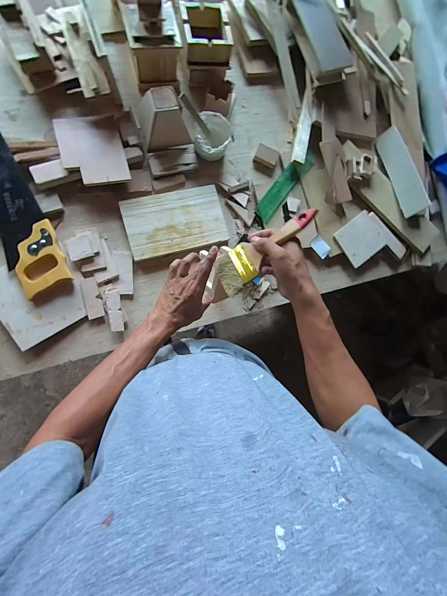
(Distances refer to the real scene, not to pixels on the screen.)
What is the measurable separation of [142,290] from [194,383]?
336 millimetres

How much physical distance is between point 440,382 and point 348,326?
1.882ft

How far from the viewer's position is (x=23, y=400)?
4.056 feet

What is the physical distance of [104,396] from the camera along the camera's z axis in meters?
0.35

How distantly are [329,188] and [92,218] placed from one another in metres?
0.59

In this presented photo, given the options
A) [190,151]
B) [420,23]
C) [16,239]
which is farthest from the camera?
[420,23]

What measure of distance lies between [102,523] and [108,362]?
24.9cm

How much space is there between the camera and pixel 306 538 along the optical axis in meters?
0.16

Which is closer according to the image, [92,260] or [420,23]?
[92,260]

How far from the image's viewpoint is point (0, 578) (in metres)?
0.16

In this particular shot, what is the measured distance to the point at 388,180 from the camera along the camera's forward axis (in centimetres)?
72.5

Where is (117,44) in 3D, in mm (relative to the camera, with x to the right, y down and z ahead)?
(-272, -649, 650)

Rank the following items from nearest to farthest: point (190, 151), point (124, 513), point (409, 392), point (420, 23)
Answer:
point (124, 513) < point (190, 151) < point (420, 23) < point (409, 392)

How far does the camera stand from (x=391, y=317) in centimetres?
155.5

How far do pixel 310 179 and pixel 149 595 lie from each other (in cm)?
78.9

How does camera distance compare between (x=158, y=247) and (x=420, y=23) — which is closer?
(x=158, y=247)

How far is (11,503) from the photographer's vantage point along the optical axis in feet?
0.73

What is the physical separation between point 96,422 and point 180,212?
0.47 metres

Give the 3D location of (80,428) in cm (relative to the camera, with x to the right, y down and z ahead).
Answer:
(-18.0, 16.4, 31.9)

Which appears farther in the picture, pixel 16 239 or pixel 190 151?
pixel 190 151

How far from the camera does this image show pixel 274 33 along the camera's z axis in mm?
672

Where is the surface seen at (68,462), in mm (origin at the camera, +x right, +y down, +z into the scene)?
(-168, 178, 274)

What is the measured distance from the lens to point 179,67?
0.66 meters
